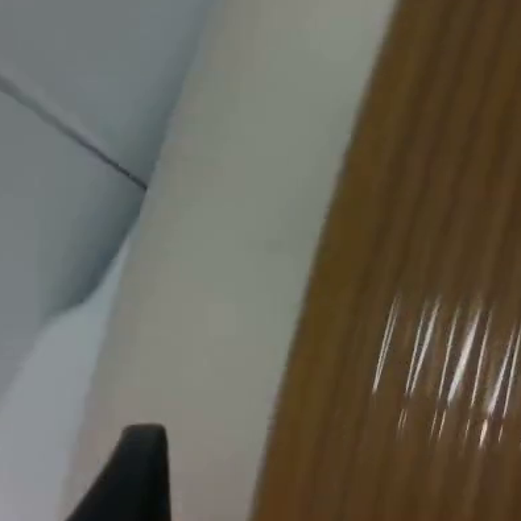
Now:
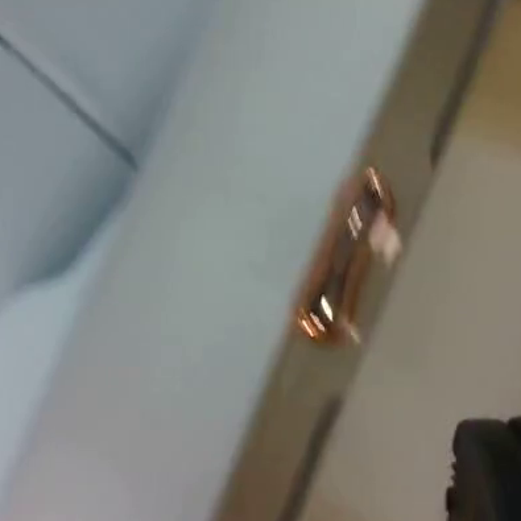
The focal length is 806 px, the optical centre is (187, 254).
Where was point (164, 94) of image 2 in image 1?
[164, 116]
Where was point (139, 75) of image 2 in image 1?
[138, 102]
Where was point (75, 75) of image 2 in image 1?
[79, 109]
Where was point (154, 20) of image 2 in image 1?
[146, 47]
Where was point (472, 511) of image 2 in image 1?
on the gripper
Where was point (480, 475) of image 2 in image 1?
on the gripper
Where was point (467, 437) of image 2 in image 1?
on the gripper
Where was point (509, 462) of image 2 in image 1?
on the gripper
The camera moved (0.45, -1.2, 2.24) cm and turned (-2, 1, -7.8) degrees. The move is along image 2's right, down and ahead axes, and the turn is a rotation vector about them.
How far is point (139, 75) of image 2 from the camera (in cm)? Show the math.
Match in image 1: (138, 102)
Lens distortion: small
With the camera's turn undone = (138, 102) rotated by (2, -1, 7.8) degrees = (147, 66)
Shift in y = 66 - 75 = -9 px, too small to triangulate
Depth: about 57.5 cm
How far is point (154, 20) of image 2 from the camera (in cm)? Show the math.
Match in image 1: (146, 47)
Lens distortion: small
With the camera's turn undone = (146, 47) rotated by (2, -1, 7.8) degrees = (162, 12)
Shift in x = 162 - 154 = 8 px, too small to triangulate
Depth: about 55.6 cm
